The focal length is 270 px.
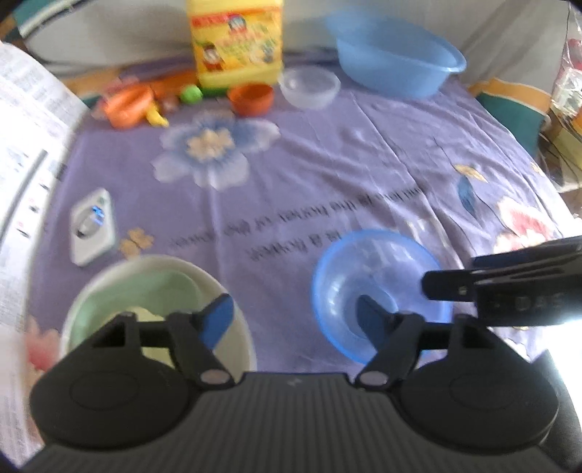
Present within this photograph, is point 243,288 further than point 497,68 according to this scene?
No

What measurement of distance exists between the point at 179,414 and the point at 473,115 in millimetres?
584

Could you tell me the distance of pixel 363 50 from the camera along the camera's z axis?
33.1cm

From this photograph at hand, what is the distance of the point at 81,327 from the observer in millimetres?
184

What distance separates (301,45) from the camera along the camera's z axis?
456mm

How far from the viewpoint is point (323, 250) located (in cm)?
24.5

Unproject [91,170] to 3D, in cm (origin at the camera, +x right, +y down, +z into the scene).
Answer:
(-29.9, -9.4, 31.2)

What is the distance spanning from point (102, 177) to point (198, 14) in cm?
27.8

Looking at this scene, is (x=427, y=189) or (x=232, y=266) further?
(x=427, y=189)

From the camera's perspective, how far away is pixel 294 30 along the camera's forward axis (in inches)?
17.34

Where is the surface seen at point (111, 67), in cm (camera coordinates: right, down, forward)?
(-37.9, -34.6, 38.6)

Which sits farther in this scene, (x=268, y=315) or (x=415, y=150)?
(x=415, y=150)

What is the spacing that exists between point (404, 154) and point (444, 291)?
231 millimetres

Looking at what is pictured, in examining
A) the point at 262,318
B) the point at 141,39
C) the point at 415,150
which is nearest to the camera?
the point at 262,318

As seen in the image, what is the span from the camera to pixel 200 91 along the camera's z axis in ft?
1.266

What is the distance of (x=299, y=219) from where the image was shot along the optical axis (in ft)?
0.866

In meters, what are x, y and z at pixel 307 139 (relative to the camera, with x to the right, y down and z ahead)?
(0.019, -0.122, 0.335)

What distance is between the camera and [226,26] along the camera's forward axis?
1.022 ft

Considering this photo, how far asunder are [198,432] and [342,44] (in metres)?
0.502

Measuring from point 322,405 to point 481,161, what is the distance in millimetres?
412

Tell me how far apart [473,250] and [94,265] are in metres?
0.405

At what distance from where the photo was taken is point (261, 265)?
0.237 m

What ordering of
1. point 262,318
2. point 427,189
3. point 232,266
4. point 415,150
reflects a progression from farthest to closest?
point 415,150, point 427,189, point 232,266, point 262,318
